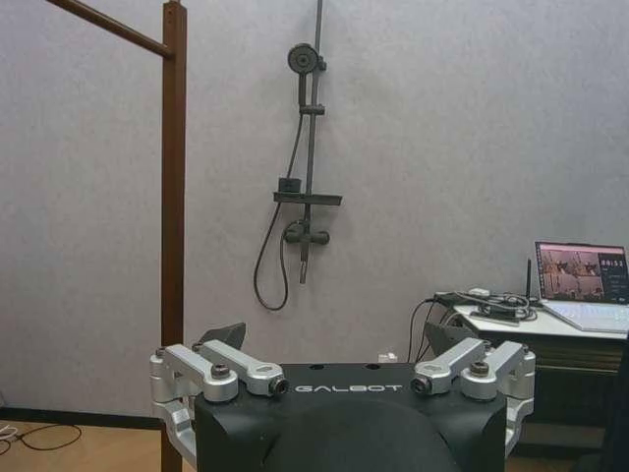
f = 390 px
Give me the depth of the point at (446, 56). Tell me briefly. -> Close to 1.61 meters.
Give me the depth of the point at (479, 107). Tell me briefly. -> Close to 1.62 meters.
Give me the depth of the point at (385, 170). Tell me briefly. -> Close to 1.66 meters.
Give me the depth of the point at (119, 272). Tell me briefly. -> Close to 1.74 meters.
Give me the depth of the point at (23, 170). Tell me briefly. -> Close to 1.71 meters.
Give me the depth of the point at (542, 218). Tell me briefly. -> Close to 1.66 meters.
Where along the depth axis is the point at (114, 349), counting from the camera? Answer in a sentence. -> I'd estimate 1.77 meters.
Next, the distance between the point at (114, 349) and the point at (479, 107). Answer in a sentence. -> The distance is about 1.94 meters.
